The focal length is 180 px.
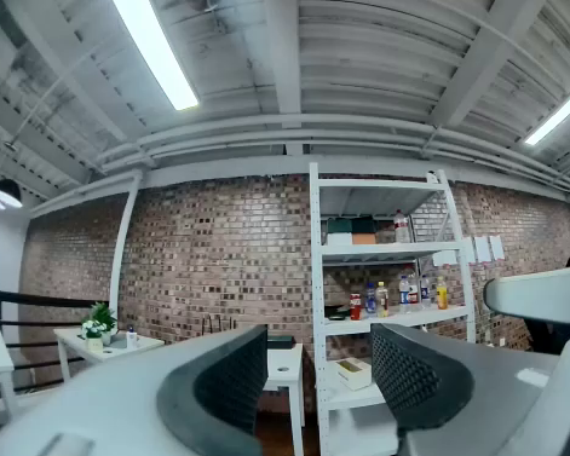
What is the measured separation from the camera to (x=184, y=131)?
1574 millimetres

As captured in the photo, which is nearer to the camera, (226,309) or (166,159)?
(226,309)

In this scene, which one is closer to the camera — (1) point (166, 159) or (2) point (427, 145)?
(2) point (427, 145)

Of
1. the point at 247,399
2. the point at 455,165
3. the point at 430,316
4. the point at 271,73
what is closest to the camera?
the point at 247,399

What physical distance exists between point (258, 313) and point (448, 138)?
275.5 cm

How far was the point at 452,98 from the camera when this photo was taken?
1.09 m

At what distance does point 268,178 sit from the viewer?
1.90 metres

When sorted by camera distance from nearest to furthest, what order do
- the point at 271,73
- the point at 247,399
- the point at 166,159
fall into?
the point at 247,399 → the point at 271,73 → the point at 166,159

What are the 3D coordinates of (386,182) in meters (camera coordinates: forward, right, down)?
(1.028, 0.632, -0.303)

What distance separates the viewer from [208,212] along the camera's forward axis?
6.133 feet

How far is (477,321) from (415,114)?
93.25 inches

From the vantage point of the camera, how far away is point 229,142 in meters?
1.77

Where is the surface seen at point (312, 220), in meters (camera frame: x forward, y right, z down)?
(1.014, 0.154, -0.042)

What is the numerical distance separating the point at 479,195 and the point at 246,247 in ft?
9.41

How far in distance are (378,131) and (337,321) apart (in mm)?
1943

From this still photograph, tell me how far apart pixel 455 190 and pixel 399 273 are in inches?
53.21

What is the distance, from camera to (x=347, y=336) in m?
1.29

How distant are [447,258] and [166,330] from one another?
2.87 meters

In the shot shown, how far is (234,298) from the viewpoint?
5.089ft

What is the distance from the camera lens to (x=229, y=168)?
2.01 meters

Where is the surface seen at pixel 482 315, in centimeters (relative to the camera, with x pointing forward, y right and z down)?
(107.9, 196.6, 89.1)

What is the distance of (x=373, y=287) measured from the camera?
1.08 metres

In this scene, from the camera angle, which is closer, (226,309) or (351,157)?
(226,309)
